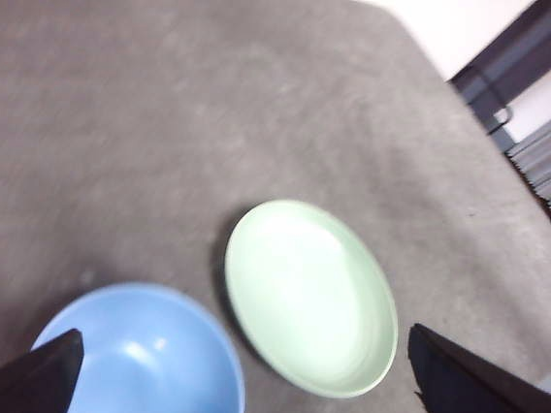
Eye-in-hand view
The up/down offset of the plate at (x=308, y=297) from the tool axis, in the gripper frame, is 143 mm down.
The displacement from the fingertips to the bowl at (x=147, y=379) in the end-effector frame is 74 mm left, 143 mm down and 160 mm forward.
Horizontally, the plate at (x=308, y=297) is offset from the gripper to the right.
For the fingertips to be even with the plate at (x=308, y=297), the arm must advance 285 mm.
